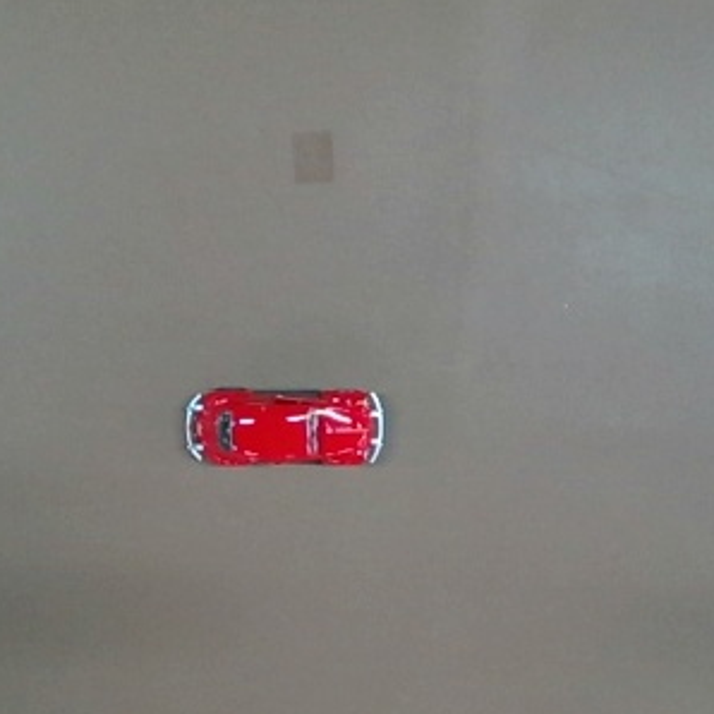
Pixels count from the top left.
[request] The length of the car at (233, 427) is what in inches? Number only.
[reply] 4.7
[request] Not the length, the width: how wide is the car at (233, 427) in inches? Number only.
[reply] 1.8
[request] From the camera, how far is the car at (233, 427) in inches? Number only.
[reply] 21.6
